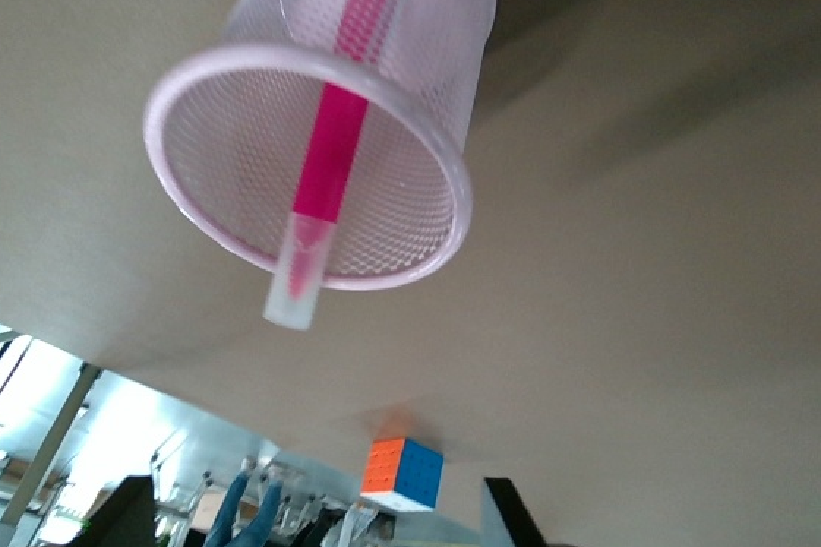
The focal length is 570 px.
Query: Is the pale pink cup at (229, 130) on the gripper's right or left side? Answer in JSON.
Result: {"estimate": "left"}
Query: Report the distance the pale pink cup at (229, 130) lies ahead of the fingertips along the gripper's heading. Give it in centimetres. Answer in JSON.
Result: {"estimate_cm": 2.6}
